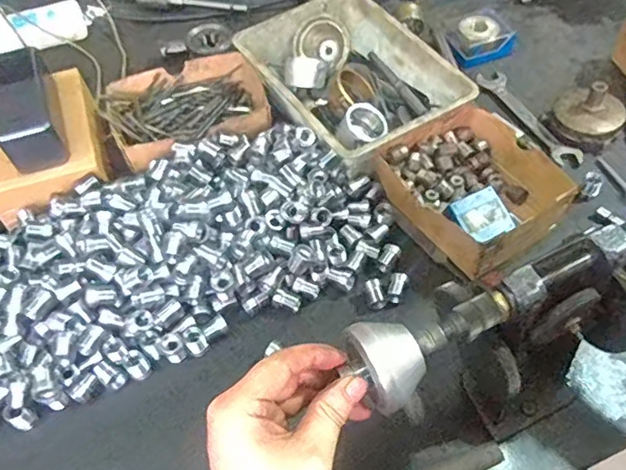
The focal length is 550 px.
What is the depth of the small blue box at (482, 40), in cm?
71.1
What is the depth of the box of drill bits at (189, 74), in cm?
64.0
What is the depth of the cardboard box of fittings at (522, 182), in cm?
56.4
